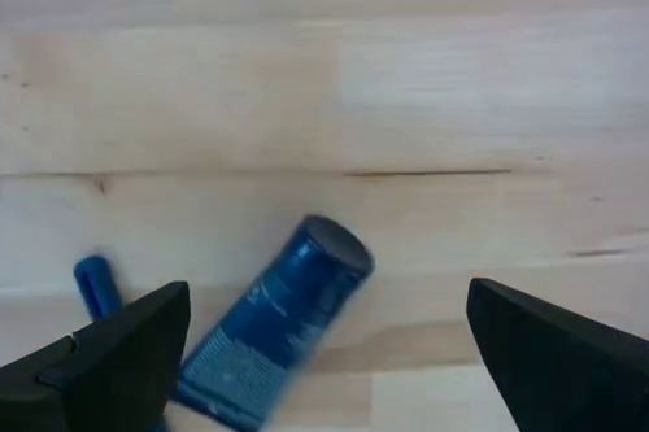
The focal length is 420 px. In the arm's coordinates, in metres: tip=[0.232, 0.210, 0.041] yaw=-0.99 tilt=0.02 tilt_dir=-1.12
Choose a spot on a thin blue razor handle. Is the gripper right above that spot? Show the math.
Thin blue razor handle: at (99, 292)
Where the gripper would land: (333, 268)
Gap right in the image ≈ -0.083 m
Gap up in the image ≈ -0.019 m
Image right, in the arm's axes = (cos(yaw), sin(yaw)) = (cos(-0.99), sin(-0.99)) = (0.549, -0.836)
Image up, in the arm's axes = (-sin(yaw), cos(yaw)) = (0.836, 0.549)
Move = gap right × image right + gap up × image up = -0.083 × (0.549, -0.836) + (-0.019) × (0.836, 0.549) = (-0.061, 0.059) m
Target = tip + move = (0.232, 0.210) + (-0.061, 0.059) = (0.171, 0.269) m
Distance to move = √((-0.061)² + 0.059²) = 0.085 m
Lined up (within 0.02 m)? 0.085 ≥ 0.02, so no
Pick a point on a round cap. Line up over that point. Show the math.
Round cap: at (329, 252)
Where the gripper would land: (333, 268)
Gap right in the image ≈ -0.002 m
Gap up in the image ≈ 0.005 m
Image right, in the arm's axes = (cos(yaw), sin(yaw)) = (cos(-0.99), sin(-0.99)) = (0.549, -0.836)
Image up, in the arm's axes = (-sin(yaw), cos(yaw)) = (0.836, 0.549)
Move = gap right × image right + gap up × image up = -0.002 × (0.549, -0.836) + 0.005 × (0.836, 0.549) = (0.003, 0.004) m
Target = tip + move = (0.232, 0.210) + (0.003, 0.004) = (0.235, 0.214) m
Distance to move = √(0.003² + 0.004²) = 0.005 m
Already lined up (within 0.02 m)? 0.005 < 0.02, so yes
